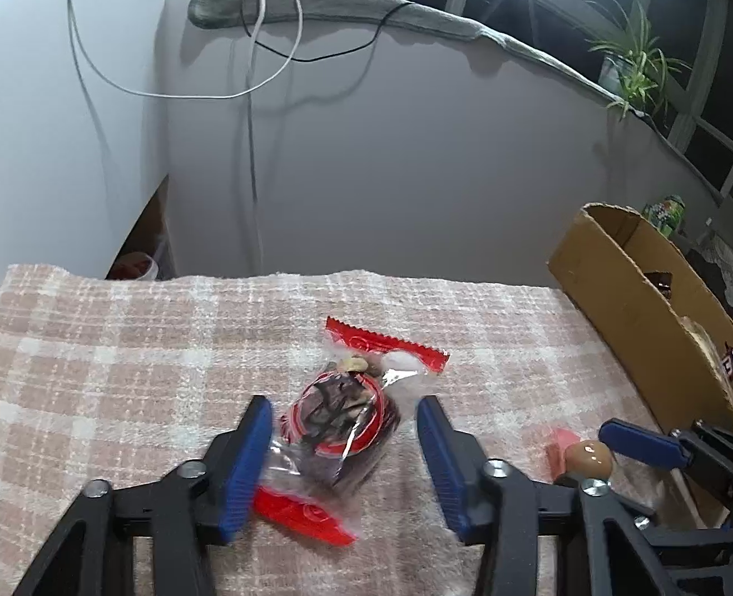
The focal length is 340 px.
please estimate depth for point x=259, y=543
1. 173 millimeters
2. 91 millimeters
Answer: 2.
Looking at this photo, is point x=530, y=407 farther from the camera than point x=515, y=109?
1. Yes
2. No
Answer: 2.
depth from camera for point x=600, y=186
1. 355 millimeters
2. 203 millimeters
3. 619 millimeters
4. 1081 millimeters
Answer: 3.
